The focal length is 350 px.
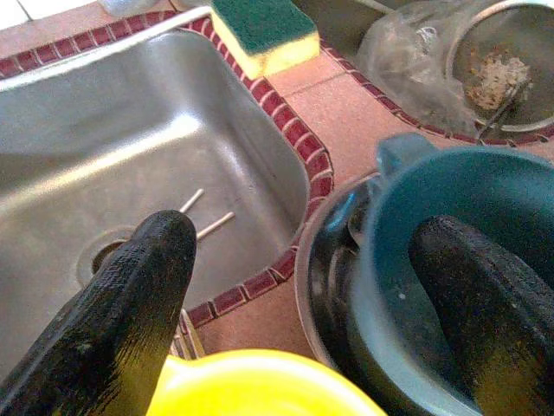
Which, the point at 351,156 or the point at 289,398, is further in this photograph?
the point at 351,156

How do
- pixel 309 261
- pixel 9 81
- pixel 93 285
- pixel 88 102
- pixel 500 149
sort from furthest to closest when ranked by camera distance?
pixel 88 102, pixel 9 81, pixel 309 261, pixel 500 149, pixel 93 285

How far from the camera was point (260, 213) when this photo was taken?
1.280ft

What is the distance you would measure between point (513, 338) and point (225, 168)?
395mm

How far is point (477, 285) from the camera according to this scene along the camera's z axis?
0.072 metres

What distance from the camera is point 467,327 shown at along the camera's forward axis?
0.075 metres

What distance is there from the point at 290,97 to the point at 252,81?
0.136 feet

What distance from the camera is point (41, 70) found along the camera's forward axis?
13.52 inches

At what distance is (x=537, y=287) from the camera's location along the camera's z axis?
6.5 cm

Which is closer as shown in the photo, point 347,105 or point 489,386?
point 489,386

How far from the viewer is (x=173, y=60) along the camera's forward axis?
1.255 ft

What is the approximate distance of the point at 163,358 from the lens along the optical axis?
0.260 ft

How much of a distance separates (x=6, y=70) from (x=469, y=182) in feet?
1.387

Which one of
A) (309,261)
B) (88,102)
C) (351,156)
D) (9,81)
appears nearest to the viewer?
(309,261)

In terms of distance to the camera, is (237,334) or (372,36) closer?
(237,334)

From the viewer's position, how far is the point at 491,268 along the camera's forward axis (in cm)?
7.0

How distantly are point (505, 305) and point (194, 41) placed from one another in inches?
14.94

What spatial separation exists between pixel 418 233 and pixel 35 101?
1.347 ft

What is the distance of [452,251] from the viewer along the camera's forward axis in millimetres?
82

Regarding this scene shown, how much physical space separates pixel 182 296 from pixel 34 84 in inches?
14.37

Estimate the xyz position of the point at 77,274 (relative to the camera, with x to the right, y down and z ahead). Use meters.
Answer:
(-0.231, 0.077, 0.397)

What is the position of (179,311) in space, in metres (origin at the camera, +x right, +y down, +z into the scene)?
(-0.026, 0.027, 0.089)

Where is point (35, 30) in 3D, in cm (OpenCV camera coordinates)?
(-26.4, -19.0, 37.6)
